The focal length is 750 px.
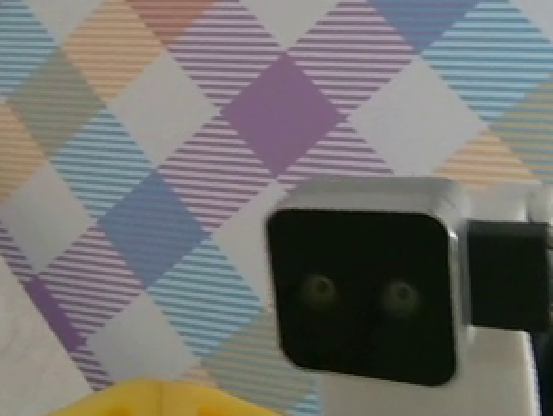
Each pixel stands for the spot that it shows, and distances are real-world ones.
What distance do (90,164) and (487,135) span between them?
390 mm

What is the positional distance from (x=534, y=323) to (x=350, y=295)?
1.46 inches

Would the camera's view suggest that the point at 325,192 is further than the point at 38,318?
No

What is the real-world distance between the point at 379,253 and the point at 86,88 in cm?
66.1

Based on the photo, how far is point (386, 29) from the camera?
711mm

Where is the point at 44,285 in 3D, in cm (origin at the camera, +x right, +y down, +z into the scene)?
(-24.9, 8.4, 78.5)

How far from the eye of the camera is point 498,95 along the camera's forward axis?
0.693 m

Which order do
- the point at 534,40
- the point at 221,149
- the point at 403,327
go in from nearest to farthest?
the point at 403,327 → the point at 534,40 → the point at 221,149

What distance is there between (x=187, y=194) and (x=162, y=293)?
0.103 metres

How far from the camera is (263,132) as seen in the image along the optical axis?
0.737m

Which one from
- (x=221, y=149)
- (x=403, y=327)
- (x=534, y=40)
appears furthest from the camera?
(x=221, y=149)

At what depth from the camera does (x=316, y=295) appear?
0.571 ft

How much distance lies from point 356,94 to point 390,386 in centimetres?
55.9

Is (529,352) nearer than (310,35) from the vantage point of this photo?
Yes

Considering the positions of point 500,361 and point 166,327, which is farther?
point 166,327

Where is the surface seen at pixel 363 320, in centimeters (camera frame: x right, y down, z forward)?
(1.9, 2.4, 17.2)

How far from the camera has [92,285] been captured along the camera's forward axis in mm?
775

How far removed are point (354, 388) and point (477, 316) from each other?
0.036 meters

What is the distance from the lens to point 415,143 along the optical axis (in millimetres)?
709

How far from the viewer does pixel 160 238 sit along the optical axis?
0.759 meters

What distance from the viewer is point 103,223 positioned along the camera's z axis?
2.532ft

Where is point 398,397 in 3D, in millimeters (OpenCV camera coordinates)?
(27, 43, 182)

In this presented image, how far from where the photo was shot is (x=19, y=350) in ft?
2.101
